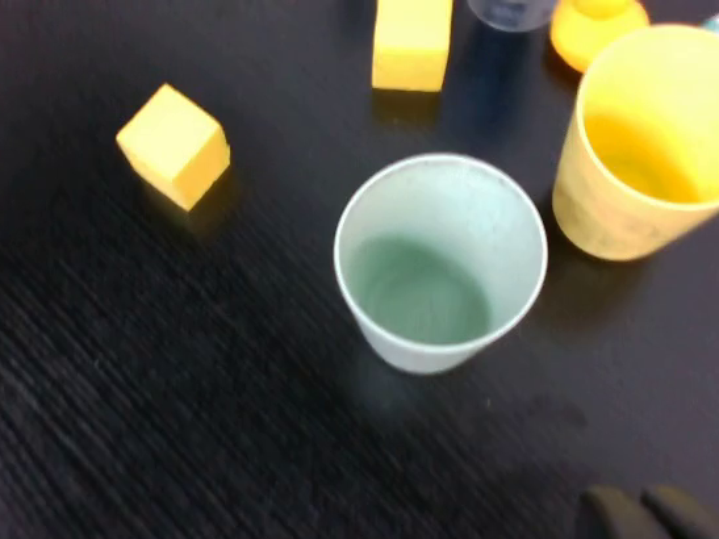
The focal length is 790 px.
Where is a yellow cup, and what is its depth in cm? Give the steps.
Location: (655, 137)
Edges: (646, 28), (646, 257)
Size in the image = 257 - 28 = 229 px
Real size ~ 10.9 cm
Depth = focal length * real size / size in the image = 790 * 10.9 / 229 = 37.6 cm
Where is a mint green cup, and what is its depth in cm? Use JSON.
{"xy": [440, 262], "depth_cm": 40.2}
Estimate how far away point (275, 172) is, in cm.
43.4
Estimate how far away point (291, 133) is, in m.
0.44
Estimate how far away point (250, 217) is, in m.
0.43
